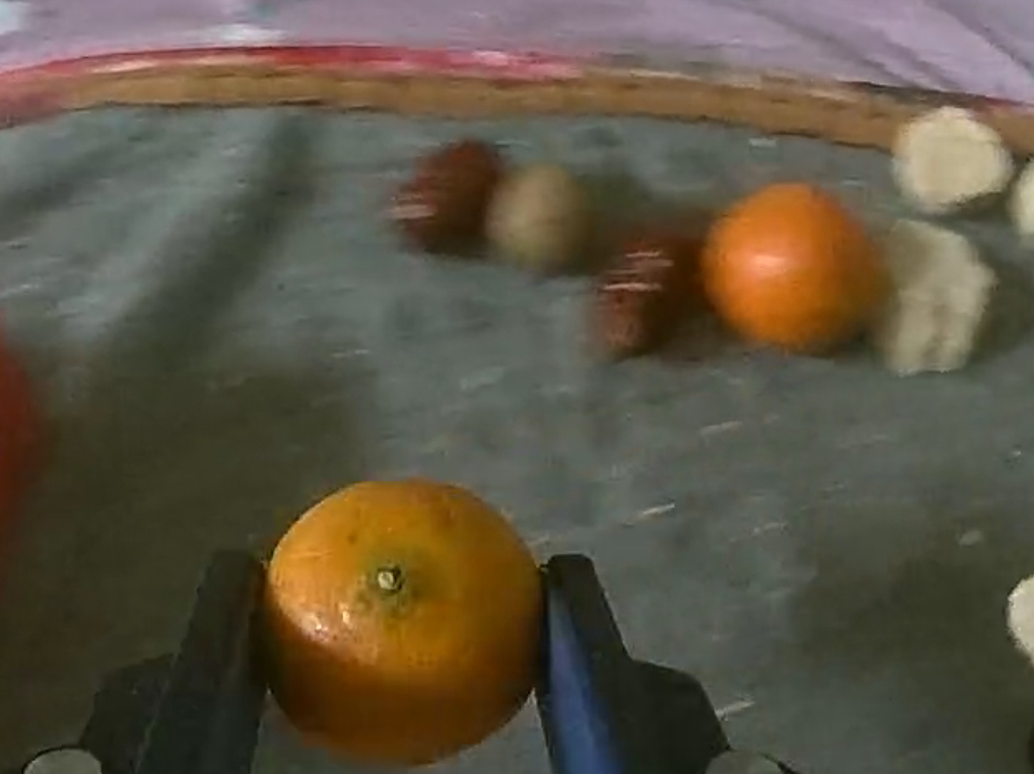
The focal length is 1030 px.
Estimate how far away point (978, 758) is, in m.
0.150
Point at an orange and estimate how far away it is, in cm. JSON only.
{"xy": [400, 648], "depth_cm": 10.3}
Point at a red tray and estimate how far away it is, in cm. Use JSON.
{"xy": [7, 423], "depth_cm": 17.8}
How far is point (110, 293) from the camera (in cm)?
21.2
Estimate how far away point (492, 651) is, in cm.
10.5
